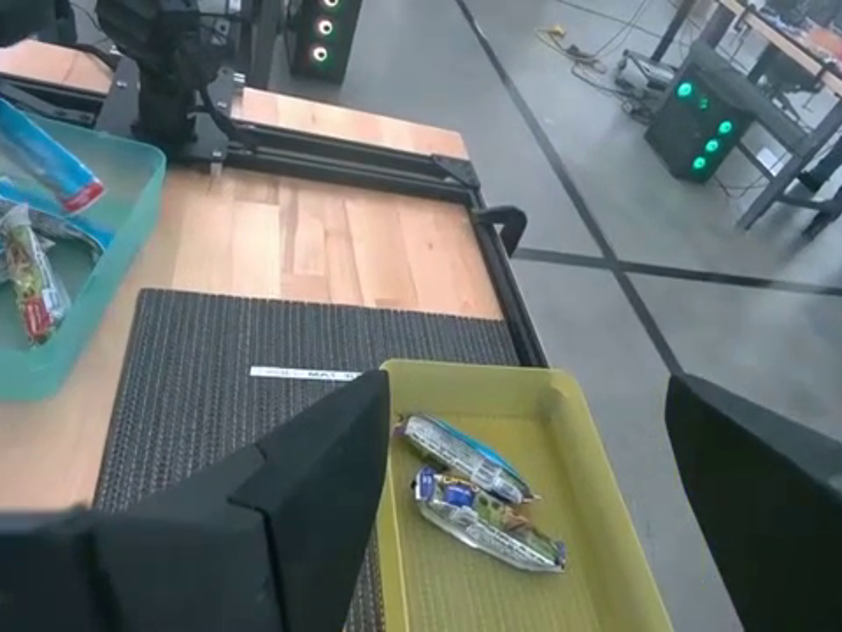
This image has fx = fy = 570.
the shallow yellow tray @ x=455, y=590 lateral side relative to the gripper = left
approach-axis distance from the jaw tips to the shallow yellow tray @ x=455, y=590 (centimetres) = 21.8
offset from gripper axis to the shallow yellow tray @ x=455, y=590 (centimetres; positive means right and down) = [-2.7, 28.0]
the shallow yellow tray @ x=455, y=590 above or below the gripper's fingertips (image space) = below
